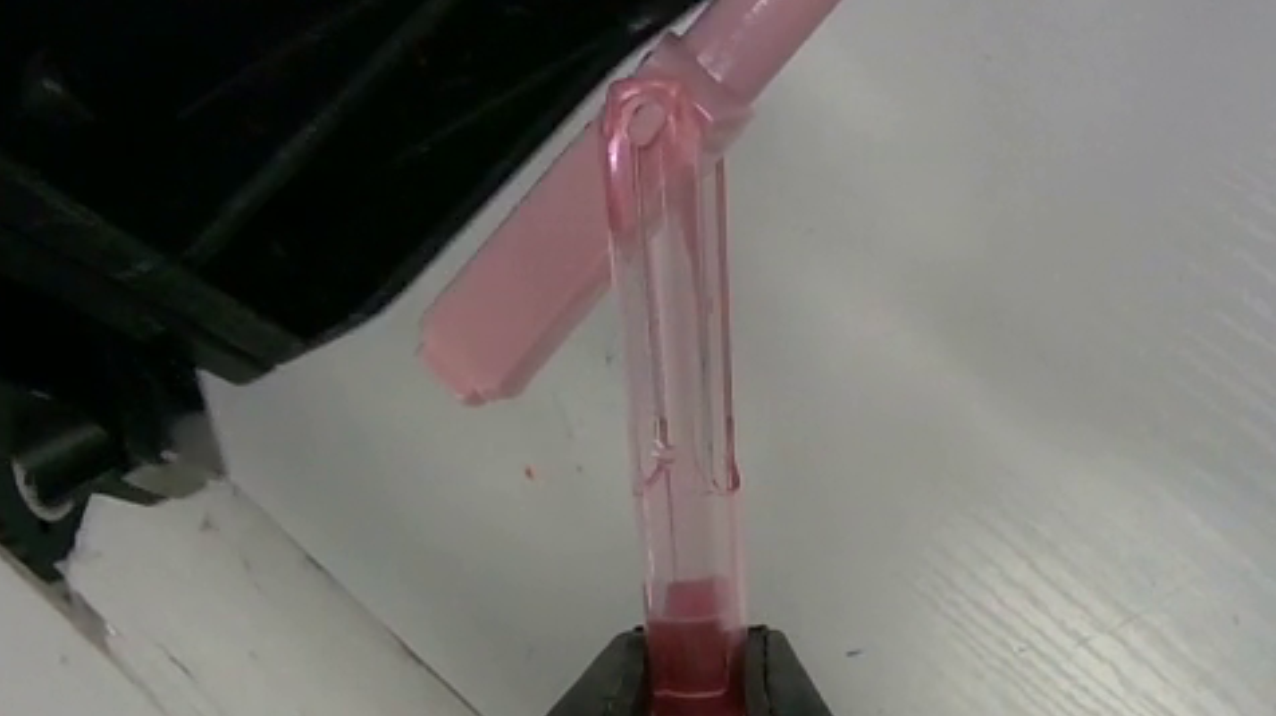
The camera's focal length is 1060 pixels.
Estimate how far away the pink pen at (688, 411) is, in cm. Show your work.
Physical size ≈ 1.2 cm
Endpoints: (630, 417), (729, 408)
Size in the image = √((729 − 630)² + (417 − 408)²) = 99 px
Depth = focal length × physical size ÷ size in the image = 1060 × 1.2 ÷ 99 = 12.8 cm
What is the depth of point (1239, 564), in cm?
21.0
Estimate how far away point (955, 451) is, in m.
0.229
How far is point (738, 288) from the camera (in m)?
0.241
